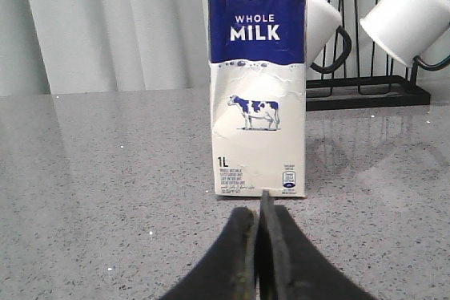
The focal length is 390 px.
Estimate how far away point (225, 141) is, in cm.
30.5
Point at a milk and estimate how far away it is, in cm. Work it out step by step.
Position in the image: (255, 4)
Edges: (210, 82), (304, 82)
Apparent size = 304 − 210 = 94 px
Real size ≈ 6.9 cm
Distance from the camera = focal length × real size / apparent size = 390 × 6.9 / 94 = 28.6 cm
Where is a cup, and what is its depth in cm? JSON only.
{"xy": [413, 14], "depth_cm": 47.3}
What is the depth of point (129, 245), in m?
0.277
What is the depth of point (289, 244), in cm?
9.2
